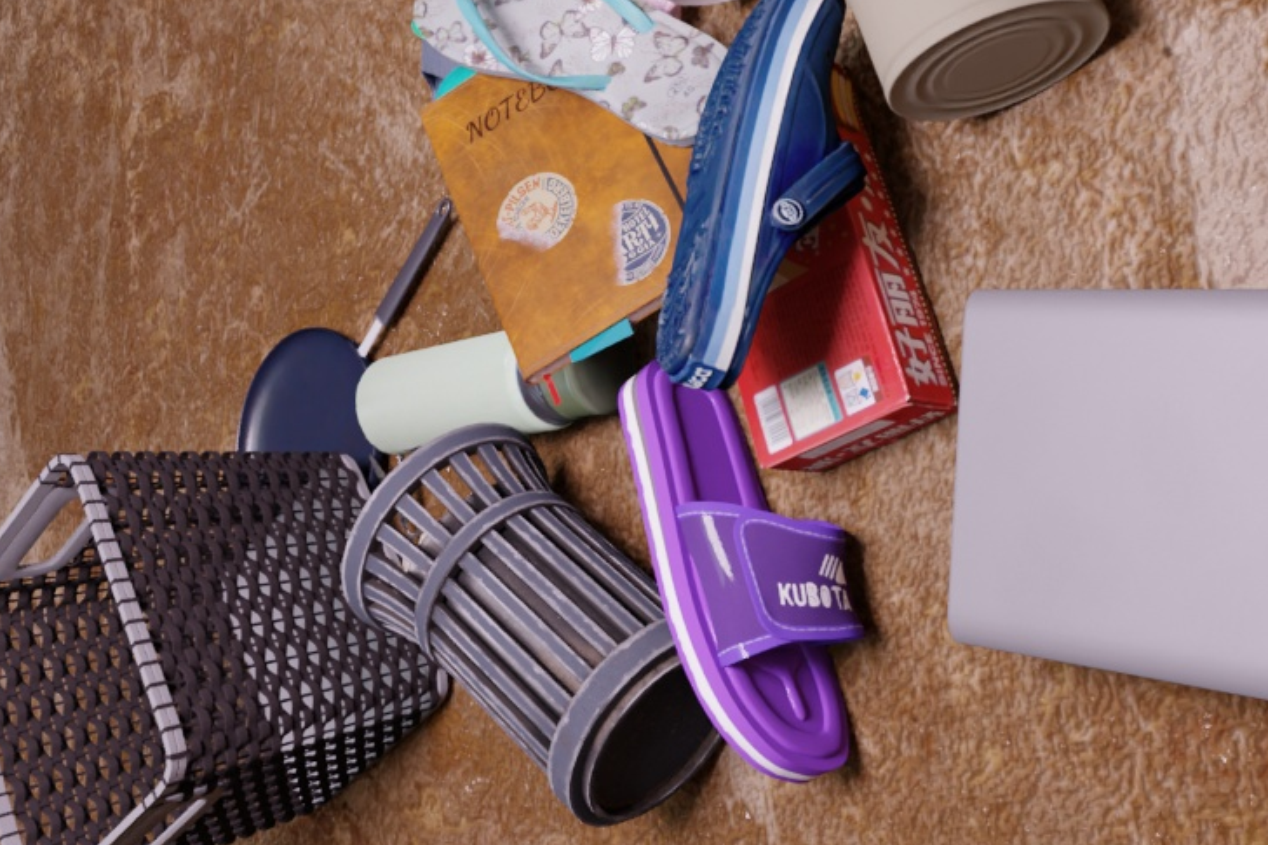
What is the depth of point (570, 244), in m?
1.018
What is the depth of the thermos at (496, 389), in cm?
114.5
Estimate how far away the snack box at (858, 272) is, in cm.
97.1
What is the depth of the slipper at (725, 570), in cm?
94.6
